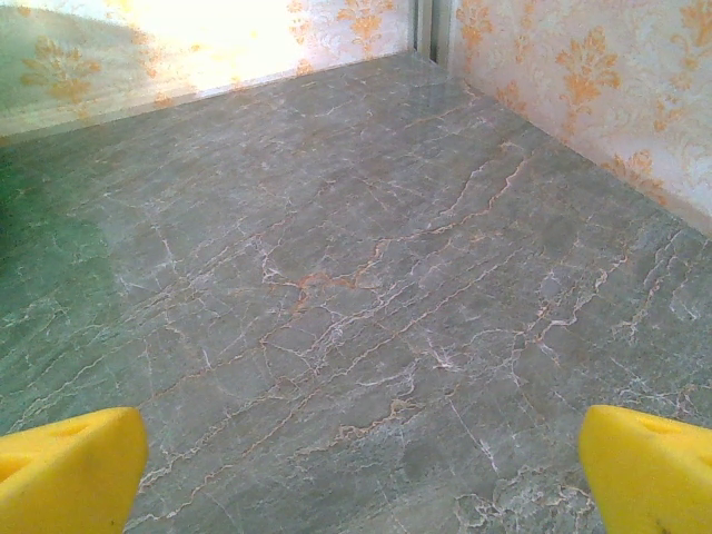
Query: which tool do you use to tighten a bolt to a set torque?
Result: a torque wrench
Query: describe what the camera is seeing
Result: An empty grey marble-look surface with pale and rusty veins, bordered by cream walls with an orange floral pattern, with two yellow gripper fingers at the bottom edges.
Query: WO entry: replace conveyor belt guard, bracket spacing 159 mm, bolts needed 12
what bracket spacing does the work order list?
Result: The bracket spacing is listed as 159 mm.
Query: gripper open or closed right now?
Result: It's open, with the two fingers wide apart.
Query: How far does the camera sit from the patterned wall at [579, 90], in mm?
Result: around 330 mm
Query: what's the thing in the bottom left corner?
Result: a yellow gripper finger
